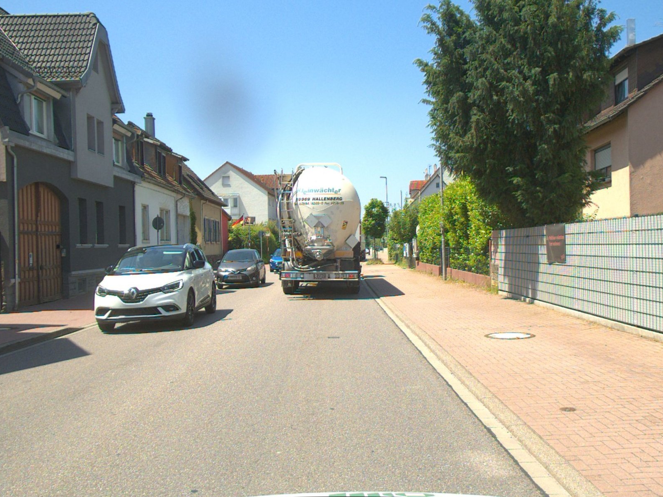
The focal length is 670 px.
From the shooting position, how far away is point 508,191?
1580 cm

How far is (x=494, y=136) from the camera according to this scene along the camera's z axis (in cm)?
1512

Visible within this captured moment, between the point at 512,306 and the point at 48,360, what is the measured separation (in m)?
9.71

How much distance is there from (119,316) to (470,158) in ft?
27.5

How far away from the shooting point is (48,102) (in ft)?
68.9

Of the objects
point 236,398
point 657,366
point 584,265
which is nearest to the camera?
point 236,398

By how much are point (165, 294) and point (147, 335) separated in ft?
3.01

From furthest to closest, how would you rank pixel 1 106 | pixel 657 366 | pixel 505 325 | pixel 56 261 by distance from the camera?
pixel 56 261
pixel 1 106
pixel 505 325
pixel 657 366

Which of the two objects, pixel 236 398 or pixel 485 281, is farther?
pixel 485 281

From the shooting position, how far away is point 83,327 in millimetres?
14318

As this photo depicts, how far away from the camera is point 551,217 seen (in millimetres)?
15013

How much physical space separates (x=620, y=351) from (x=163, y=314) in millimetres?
8266

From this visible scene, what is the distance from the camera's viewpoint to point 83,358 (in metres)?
9.73

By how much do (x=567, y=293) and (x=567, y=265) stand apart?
547mm

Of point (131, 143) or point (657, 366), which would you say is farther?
point (131, 143)

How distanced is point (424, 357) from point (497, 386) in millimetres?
2142

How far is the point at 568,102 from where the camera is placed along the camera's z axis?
14.4 meters

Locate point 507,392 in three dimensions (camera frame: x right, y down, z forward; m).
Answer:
(1.79, 1.39, 6.79)

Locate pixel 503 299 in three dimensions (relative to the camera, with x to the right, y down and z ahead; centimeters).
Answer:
(432, 123, 1675)

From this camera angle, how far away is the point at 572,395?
21.2 feet

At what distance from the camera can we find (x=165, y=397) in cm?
690

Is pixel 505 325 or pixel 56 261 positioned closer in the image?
pixel 505 325

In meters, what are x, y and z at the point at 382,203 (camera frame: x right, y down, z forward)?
(4.14, -3.44, 54.34)
